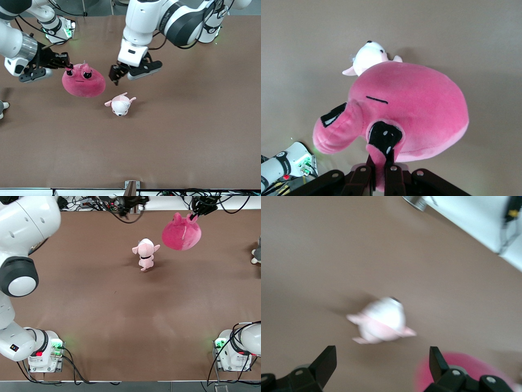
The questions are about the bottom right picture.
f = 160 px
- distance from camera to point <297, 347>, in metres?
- around 0.483 metres
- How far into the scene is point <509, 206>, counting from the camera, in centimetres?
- around 56.6 centimetres
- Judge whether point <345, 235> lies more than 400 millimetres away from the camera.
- yes
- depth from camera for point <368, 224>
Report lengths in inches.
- around 20.4 inches
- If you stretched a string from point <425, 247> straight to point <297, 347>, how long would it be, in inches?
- around 21.1 inches
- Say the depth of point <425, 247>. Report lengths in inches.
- around 22.3 inches
